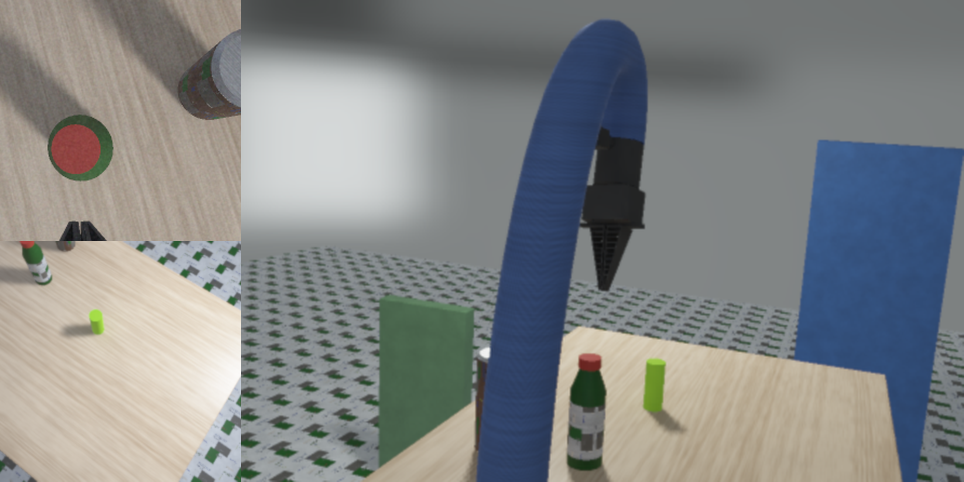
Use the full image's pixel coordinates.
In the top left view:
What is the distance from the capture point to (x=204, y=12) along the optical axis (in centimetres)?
40.9

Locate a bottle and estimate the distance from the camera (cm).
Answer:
[80,147], 25.7 cm

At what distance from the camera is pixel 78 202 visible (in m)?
0.397

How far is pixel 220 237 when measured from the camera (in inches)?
15.76

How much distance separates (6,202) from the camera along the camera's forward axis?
1.293ft
